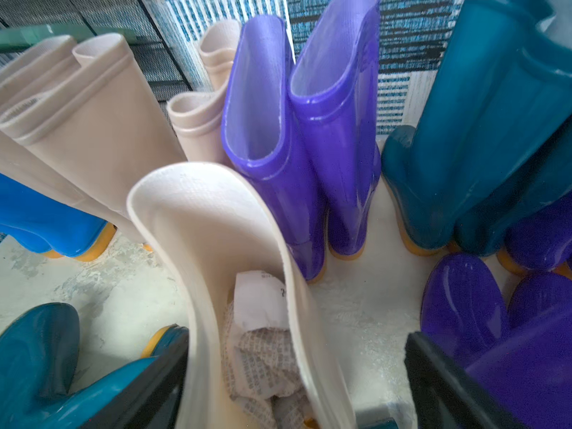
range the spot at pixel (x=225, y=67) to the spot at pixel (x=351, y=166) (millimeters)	155
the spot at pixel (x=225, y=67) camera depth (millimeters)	241
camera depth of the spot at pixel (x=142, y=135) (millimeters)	298
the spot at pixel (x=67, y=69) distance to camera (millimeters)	301
